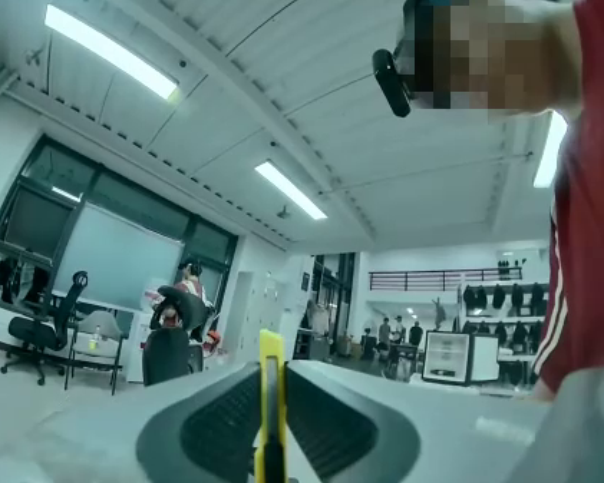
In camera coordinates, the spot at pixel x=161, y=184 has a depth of 2.63m.
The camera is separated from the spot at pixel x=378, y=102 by 1.63m.
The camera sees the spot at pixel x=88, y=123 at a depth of 1.71m.
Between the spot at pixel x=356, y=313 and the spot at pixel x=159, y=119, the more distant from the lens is the spot at pixel x=356, y=313.
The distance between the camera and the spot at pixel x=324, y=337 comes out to 5.02m.
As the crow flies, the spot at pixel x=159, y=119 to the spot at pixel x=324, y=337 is 5.30m.
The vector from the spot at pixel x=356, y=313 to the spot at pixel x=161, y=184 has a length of 5.08m.
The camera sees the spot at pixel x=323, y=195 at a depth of 2.98m.
